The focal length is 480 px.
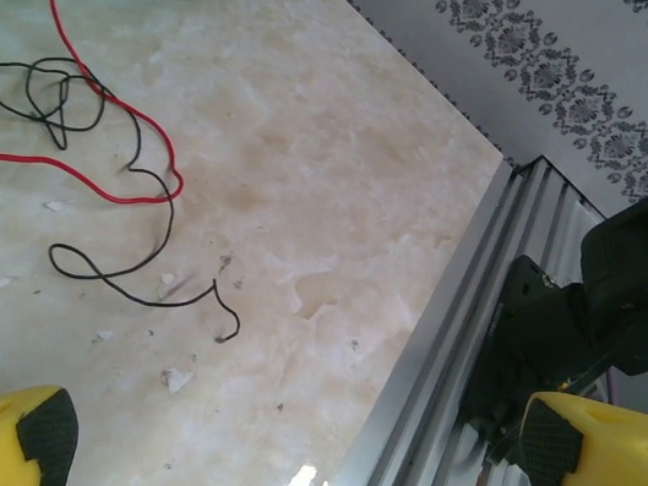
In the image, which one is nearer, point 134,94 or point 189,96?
point 134,94

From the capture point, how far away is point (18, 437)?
0.07m

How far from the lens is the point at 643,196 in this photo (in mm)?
598

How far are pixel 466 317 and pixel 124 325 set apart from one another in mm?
265

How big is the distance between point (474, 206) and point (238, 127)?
0.25m

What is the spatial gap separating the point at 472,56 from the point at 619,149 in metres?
0.20

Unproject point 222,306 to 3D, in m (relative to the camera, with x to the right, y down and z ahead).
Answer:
(-0.059, 0.037, 0.278)

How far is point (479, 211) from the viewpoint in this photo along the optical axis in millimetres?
486

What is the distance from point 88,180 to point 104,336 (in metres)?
0.09

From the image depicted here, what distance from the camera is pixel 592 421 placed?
0.08 metres

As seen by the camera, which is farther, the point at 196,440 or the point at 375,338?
the point at 375,338

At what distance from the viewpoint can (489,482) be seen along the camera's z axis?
321 millimetres

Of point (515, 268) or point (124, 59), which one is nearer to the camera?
point (124, 59)

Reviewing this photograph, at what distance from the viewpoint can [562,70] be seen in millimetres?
566

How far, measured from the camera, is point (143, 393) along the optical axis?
23.2cm

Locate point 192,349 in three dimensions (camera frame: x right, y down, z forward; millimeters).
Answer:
(-71, 57, 257)

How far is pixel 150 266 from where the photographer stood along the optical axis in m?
0.27
